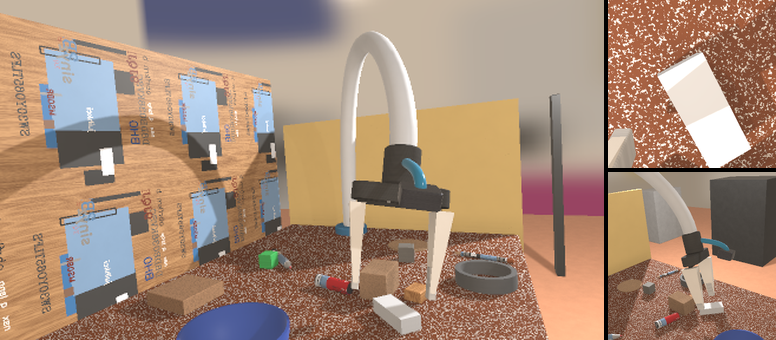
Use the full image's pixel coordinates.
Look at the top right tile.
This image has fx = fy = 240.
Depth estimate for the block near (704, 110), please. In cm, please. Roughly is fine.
15 cm.

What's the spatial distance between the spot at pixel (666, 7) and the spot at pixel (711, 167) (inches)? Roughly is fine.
4 in.

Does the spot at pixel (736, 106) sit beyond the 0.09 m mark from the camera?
Yes.

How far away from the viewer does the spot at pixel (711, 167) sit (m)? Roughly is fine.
0.15 m.

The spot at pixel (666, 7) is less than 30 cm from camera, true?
Yes.

